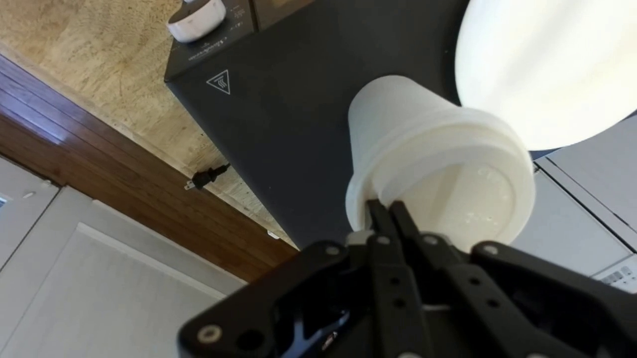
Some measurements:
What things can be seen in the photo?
There is a white cup, a white plate, a black appliance with a knob, a black plug, a countertop, white cabinet doors, a wooden floor and a black gripper.
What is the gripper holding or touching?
The gripper is holding a white cup by its rim.
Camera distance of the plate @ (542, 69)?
Around 255 millimetres
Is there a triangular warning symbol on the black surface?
Yes, there is a triangular warning symbol on the black surface.
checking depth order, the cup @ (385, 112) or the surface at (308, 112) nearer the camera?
The cup @ (385, 112)
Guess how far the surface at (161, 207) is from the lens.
Around 1569 millimetres
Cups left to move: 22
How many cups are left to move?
22 cups
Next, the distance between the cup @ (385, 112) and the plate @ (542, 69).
Around 139 millimetres
